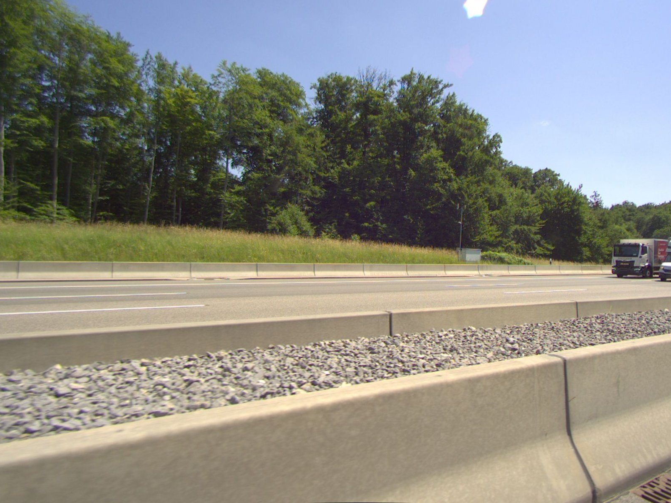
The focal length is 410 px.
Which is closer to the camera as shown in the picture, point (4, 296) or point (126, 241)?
point (4, 296)

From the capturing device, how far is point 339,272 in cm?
2576

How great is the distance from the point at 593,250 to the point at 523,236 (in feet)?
48.2

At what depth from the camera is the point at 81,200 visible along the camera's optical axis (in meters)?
56.7

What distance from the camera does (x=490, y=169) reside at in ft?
183

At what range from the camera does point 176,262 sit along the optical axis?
22.0 m

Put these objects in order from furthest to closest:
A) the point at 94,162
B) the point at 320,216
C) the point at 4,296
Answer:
the point at 94,162, the point at 320,216, the point at 4,296

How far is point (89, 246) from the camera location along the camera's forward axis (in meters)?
24.7

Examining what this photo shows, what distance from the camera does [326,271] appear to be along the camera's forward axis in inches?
1009

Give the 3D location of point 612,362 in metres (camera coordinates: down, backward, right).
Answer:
(0.77, -2.85, 2.01)

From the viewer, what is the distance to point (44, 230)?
1058 inches

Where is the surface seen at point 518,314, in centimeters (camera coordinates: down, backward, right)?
(85, -560, 256)

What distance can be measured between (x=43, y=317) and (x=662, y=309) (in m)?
11.6

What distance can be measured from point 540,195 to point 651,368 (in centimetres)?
7270

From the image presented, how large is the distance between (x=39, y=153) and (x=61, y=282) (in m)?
46.1

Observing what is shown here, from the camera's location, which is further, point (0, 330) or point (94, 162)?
point (94, 162)

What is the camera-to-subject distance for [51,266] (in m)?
19.6

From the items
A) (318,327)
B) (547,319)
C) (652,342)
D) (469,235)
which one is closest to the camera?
(652,342)

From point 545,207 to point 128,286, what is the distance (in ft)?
213

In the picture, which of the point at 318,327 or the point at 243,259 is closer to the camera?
the point at 318,327

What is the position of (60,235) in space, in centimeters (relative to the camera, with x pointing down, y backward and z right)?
(-88, -2480, -1571)

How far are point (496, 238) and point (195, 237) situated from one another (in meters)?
42.8

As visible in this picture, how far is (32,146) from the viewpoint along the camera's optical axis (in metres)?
56.8
